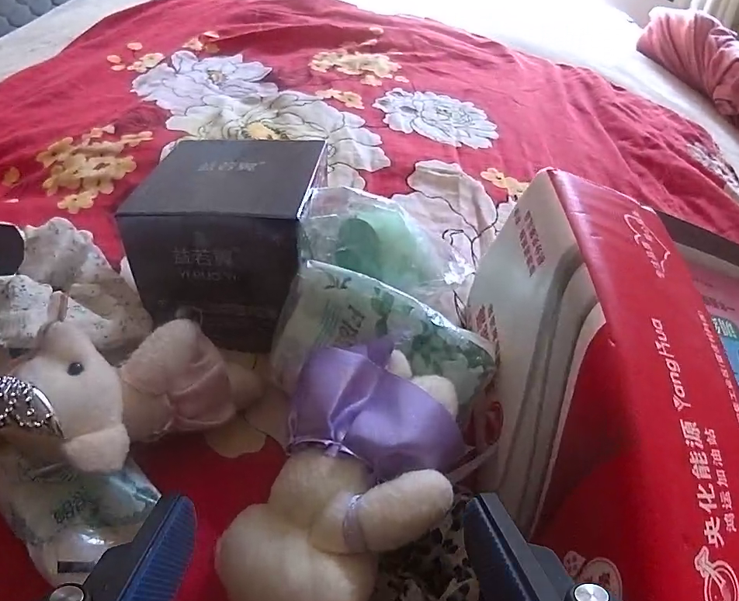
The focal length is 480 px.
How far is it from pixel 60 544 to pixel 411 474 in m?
0.113

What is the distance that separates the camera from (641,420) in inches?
4.05

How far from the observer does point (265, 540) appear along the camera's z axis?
0.119m

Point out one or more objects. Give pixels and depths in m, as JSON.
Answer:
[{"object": "purple satin dress", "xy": [376, 407], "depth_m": 0.137}, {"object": "red-and-white carton", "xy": [639, 356], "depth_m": 0.117}, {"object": "sequined ear", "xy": [12, 404], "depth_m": 0.101}, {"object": "pale printed packet", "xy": [64, 503], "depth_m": 0.126}, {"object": "dark square box", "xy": [220, 231], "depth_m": 0.169}]

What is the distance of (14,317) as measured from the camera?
0.137 meters

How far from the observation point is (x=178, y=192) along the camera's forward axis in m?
0.177

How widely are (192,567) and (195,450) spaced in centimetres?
4.7

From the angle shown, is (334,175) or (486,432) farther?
(334,175)

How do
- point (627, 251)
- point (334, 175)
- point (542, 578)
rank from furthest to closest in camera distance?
point (334, 175) > point (627, 251) > point (542, 578)

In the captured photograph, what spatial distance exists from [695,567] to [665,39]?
1196 mm

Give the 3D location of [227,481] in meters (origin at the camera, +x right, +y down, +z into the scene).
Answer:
(-0.053, 0.067, 0.164)

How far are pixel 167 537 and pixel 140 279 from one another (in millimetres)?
125

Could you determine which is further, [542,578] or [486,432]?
[486,432]

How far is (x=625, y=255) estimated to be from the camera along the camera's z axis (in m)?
0.147

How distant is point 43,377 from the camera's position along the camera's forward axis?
0.374 ft

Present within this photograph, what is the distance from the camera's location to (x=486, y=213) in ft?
0.926

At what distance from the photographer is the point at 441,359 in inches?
6.37

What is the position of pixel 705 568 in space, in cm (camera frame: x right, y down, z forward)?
(8.0, 5.7, 7.7)
